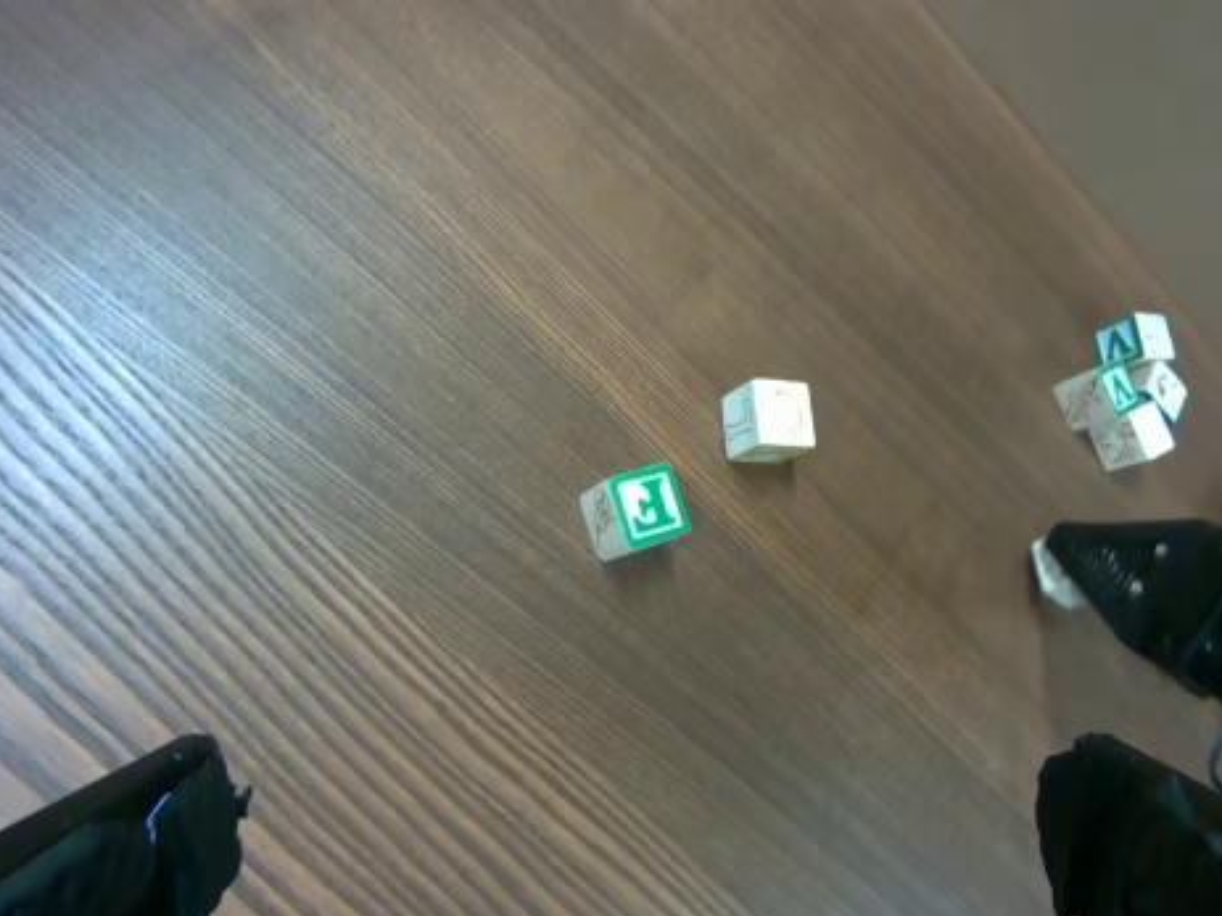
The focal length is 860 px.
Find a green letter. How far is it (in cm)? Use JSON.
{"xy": [645, 513], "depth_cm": 33.5}
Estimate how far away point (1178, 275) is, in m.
0.58
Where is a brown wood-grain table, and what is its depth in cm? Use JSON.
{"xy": [204, 318], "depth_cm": 30.9}
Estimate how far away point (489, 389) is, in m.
0.35
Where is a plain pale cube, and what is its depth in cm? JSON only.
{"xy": [769, 418], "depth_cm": 37.2}
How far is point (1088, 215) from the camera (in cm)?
56.1
